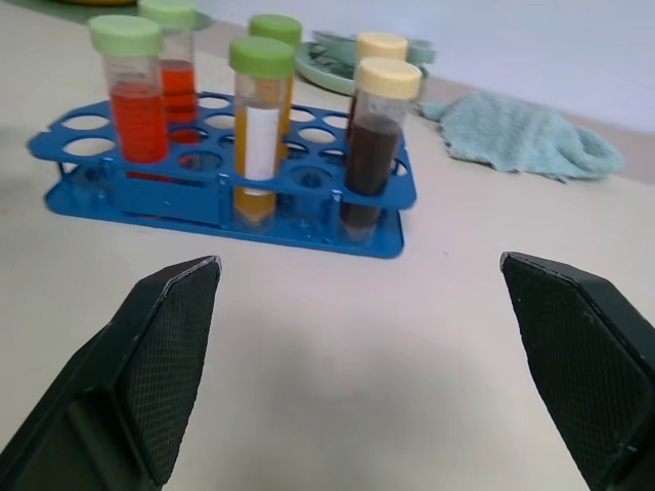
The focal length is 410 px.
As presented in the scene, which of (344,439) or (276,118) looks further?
(276,118)

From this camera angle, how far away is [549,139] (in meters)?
0.418

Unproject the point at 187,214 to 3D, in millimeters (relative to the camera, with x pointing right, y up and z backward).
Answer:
(-86, 18, -263)

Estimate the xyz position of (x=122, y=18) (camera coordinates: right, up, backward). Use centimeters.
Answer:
(-10.3, 11.6, -20.9)

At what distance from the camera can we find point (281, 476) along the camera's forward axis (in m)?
0.161

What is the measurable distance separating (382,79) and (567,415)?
17.5cm

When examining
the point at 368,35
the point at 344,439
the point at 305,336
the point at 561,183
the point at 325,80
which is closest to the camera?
the point at 344,439

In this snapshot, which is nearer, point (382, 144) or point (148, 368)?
point (148, 368)

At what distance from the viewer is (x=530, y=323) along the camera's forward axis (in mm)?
89

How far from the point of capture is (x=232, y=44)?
0.205 meters

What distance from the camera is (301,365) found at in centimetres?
20.3

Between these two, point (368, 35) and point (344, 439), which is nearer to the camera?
point (344, 439)

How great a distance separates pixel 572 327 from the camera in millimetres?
73

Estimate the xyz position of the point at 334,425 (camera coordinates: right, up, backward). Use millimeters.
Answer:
(6, -83, -182)

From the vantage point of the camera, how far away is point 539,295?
0.278 feet

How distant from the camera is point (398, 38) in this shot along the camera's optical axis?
0.851 feet

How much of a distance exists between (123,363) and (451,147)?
0.415 meters

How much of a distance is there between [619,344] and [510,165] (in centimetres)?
38.6

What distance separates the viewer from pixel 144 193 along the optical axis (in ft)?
0.837

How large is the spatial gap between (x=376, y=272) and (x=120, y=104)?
0.181 m

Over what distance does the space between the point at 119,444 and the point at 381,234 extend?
0.796 feet

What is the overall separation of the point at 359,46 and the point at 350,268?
0.143 m

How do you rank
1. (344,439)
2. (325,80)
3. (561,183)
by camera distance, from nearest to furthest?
(344,439), (561,183), (325,80)
